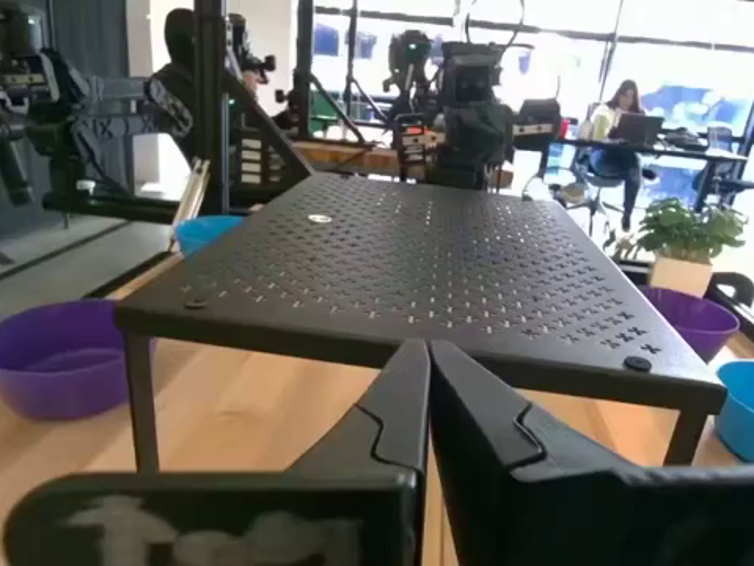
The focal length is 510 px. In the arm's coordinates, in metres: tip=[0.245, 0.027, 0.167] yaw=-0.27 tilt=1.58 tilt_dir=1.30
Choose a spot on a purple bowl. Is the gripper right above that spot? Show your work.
Purple bowl: at (49, 352)
Spot straight below the gripper: (426, 501)
Offset right in the image ≈ -0.279 m
Offset up in the image ≈ 0.267 m
Image right, in the arm's axes = (cos(yaw), sin(yaw)) = (cos(-0.27), sin(-0.27)) = (0.964, -0.267)
Image up, in the arm's axes = (-sin(yaw), cos(yaw)) = (0.267, 0.964)
Move = offset right * image right + offset up * image up = -0.279 * (0.964, -0.267) + 0.267 * (0.267, 0.964) = (-0.198, 0.332) m
New position = tip + move = (0.245, 0.027) + (-0.198, 0.332) = (0.047, 0.359) m
Length of the move = sqrt((-0.198)^2 + 0.332^2) = 0.387 m
Lined up (within 0.02 m)? 0.387 >= 0.02, so no
